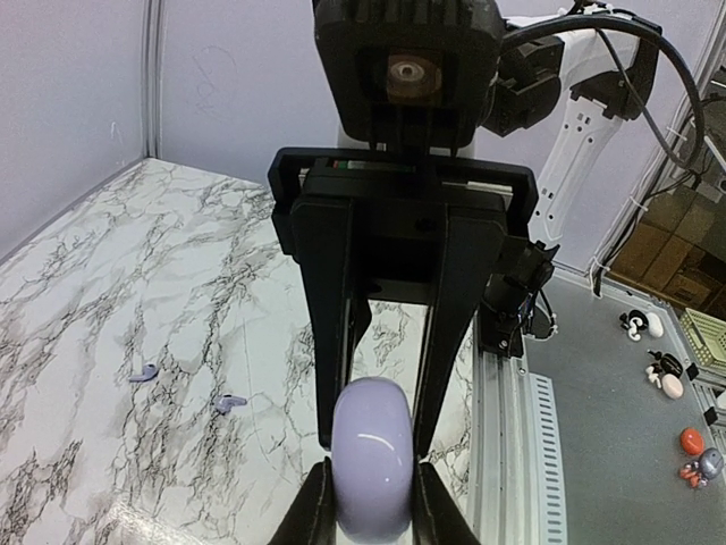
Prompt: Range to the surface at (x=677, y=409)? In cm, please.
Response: 48.5 centimetres.

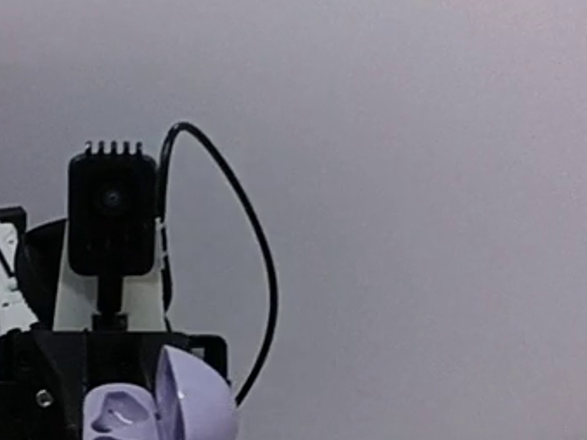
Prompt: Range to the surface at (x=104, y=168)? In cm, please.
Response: 22.3 centimetres.

